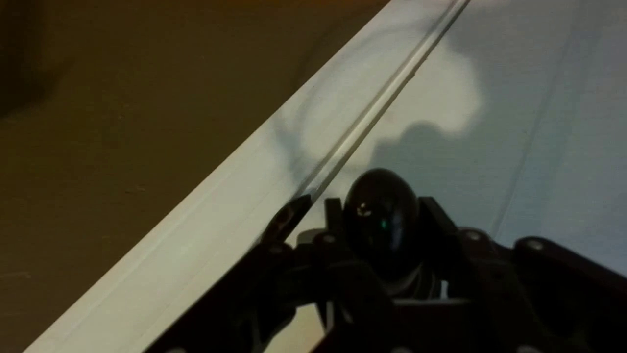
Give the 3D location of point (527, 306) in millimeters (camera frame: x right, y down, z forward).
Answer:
(51, 31, 86)

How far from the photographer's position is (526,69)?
292mm

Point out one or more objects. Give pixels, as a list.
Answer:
- dark latch plate [289,215]

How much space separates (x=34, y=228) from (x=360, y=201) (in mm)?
223

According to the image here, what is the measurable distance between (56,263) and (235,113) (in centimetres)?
16.1

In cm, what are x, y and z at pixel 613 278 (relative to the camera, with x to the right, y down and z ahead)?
(8.4, 2.8, 10.2)

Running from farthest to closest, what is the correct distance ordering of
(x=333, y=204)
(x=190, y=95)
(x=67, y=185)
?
(x=190, y=95) > (x=67, y=185) > (x=333, y=204)

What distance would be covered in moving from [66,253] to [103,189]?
49mm

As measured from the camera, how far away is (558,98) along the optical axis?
269mm

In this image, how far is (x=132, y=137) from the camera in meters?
0.287

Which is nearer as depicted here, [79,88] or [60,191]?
[60,191]

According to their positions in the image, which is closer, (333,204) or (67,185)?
(333,204)

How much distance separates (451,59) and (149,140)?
0.258 m

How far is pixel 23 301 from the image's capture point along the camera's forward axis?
0.689 ft

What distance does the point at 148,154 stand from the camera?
0.275m

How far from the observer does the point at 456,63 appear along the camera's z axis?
30.2cm

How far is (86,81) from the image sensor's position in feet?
1.092

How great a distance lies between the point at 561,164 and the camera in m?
0.232
